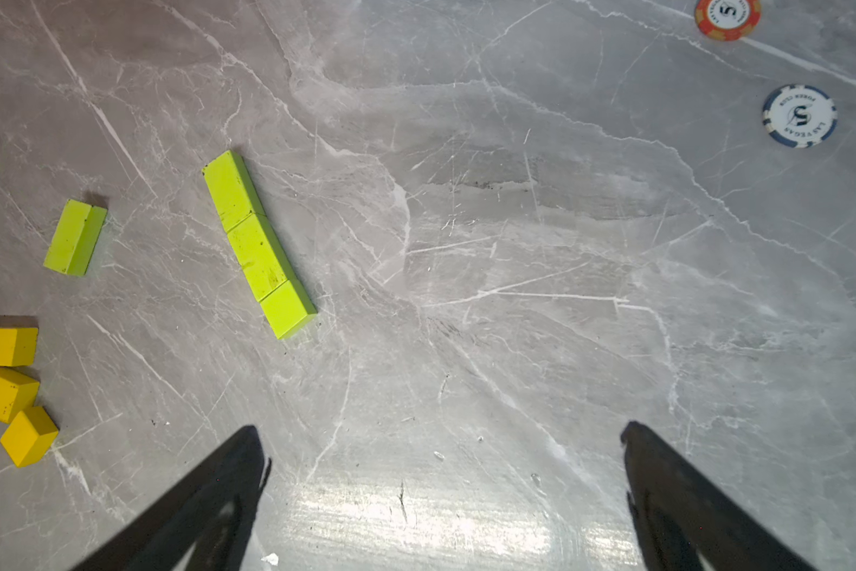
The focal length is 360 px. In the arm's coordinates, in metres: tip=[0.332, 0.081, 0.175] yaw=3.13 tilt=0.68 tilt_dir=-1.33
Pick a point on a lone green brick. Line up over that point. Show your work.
Lone green brick: pixel (75, 239)
Spot straight below the gripper: (492, 364)
Gap right in the image ≈ -0.368 m
Gap up in the image ≈ 0.088 m
Image right, in the arm's axes = (cos(yaw), sin(yaw)) = (cos(3.13), sin(3.13)) = (-1.000, 0.012)
Image up, in the arm's axes = (-sin(yaw), cos(yaw)) = (-0.012, -1.000)
Move = gap right · image right + gap up · image up = -0.368 · (-1.000, 0.012) + 0.088 · (-0.012, -1.000) = (0.367, -0.092) m
Goal = tip + move = (0.332, 0.081) + (0.367, -0.092) = (0.699, -0.011) m
Distance to move = √(0.367² + (-0.092)²) = 0.378 m
Lined up already (within 0.02 m)? 0.378 ≥ 0.02, so no
